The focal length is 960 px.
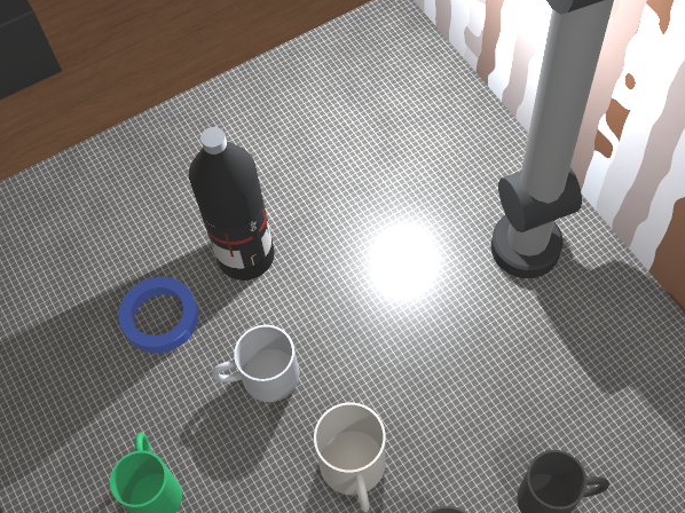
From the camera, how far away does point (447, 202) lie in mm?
1486

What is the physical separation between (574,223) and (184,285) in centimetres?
59.7

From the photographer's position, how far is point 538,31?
4.437 ft

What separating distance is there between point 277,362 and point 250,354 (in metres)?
0.041

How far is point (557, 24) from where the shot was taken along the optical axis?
3.256 ft

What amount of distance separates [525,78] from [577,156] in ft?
0.478

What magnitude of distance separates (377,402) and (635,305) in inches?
15.99

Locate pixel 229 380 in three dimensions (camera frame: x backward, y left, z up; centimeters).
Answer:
(-133.9, 15.7, -17.3)

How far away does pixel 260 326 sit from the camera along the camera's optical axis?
1.309m

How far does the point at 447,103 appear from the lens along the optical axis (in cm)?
157.4

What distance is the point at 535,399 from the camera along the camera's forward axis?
1.332 m

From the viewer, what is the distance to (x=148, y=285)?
141.3 cm

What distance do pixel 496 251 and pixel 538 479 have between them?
334mm

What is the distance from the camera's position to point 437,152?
1530 mm

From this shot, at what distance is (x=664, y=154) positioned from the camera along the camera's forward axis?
122.5cm

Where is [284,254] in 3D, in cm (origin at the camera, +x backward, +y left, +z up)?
(-145.5, 8.8, 0.3)

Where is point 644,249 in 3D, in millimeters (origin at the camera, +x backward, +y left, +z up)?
(-1394, -444, 11)
